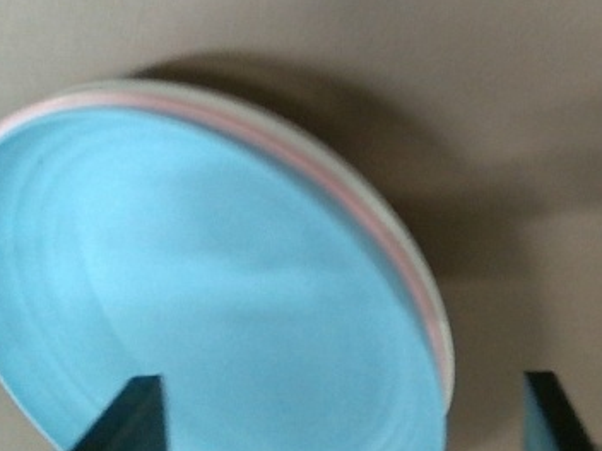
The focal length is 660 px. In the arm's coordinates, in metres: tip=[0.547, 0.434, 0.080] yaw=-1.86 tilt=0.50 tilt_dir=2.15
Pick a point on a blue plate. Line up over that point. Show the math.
Blue plate: pixel (134, 241)
Going straight down, the gripper lands at: (391, 297)
Gap right in the picture ≈ -0.109 m
Gap up in the picture ≈ -0.019 m (as if seen from straight overhead; perspective puts the point's pixel above the landing spot)
Picture right, in the arm's axes = (cos(yaw), sin(yaw)) = (cos(-1.86), sin(-1.86)) = (-0.285, -0.958)
Picture up, in the arm's axes = (-sin(yaw), cos(yaw)) = (0.958, -0.285)
Move = gap right × picture right + gap up × picture up = -0.109 × (-0.285, -0.958) + (-0.019) × (0.958, -0.285) = (0.013, 0.110) m
Goal = tip + move = (0.547, 0.434) + (0.013, 0.110) = (0.560, 0.544) m
Distance to move = √(0.013² + 0.110²) = 0.111 m
Lined up to begin with (within 0.02 m)? 0.111 ≥ 0.02, so no
